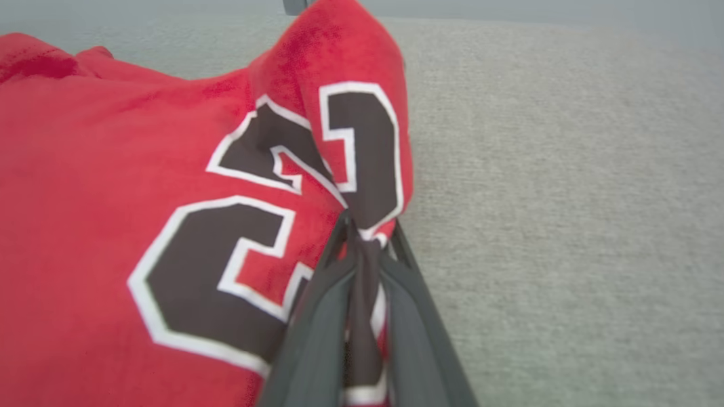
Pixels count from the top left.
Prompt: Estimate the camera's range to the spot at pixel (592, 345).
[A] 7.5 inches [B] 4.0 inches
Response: B

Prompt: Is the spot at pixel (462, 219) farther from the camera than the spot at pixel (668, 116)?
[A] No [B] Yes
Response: A

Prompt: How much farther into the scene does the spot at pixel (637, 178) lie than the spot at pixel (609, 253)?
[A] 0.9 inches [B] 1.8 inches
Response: A

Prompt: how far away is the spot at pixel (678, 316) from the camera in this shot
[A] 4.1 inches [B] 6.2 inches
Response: A

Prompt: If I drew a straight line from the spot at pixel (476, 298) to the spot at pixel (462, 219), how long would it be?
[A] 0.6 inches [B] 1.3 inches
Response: B

